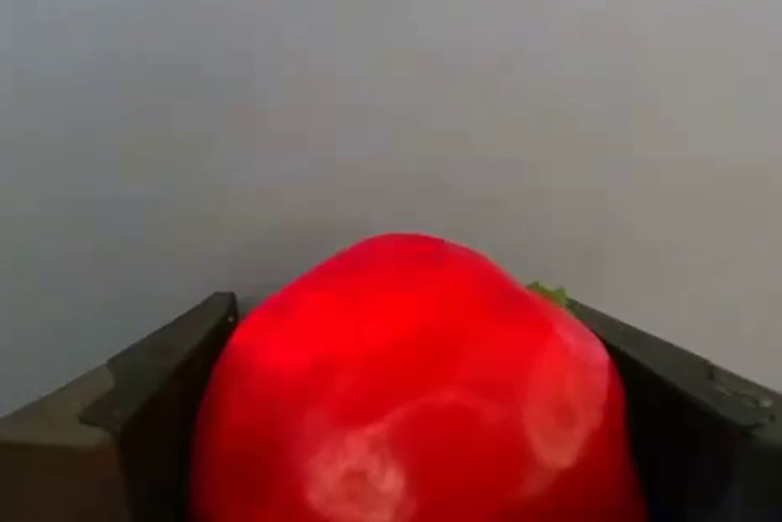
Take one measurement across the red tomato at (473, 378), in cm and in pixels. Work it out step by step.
True span ≈ 5.6 cm
Opposite edges: (211, 378), (617, 378)
Apparent span = 617 − 211 = 406 px
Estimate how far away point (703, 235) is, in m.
0.157
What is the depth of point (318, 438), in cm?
6.4
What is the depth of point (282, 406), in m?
0.068
